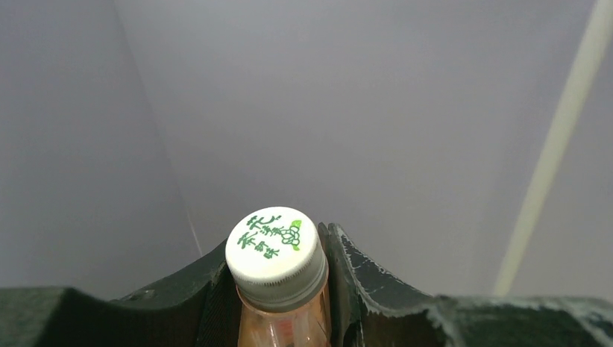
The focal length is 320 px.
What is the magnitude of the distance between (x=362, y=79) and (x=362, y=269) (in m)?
0.443

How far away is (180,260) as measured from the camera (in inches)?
29.83

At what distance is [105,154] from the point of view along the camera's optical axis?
21.36 inches

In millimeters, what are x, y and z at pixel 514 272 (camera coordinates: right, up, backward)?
(397, -188, -600)

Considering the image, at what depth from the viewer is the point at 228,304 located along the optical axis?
0.310 feet

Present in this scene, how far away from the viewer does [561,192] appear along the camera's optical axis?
1.637 feet

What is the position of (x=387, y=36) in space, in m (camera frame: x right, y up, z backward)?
(0.114, 0.193, -0.452)

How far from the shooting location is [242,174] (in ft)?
2.143

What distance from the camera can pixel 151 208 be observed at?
0.653 metres

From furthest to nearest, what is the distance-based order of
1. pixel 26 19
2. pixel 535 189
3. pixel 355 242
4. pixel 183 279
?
pixel 355 242, pixel 535 189, pixel 26 19, pixel 183 279

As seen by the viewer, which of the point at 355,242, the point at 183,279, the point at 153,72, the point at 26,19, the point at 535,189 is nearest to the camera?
the point at 183,279

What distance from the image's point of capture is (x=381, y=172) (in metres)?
0.569

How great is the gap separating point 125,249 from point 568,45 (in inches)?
29.77

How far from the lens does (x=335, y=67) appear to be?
494 millimetres

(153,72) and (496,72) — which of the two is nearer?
(496,72)

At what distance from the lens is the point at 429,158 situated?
0.529 metres

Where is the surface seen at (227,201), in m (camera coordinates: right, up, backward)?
(-0.173, -0.062, -0.704)

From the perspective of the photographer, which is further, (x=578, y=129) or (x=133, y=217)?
(x=133, y=217)

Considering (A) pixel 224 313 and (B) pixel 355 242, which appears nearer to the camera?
(A) pixel 224 313

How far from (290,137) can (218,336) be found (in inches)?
20.05

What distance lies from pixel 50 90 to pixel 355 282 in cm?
54.9

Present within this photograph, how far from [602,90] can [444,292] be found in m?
0.453

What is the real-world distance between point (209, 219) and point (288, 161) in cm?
27.1
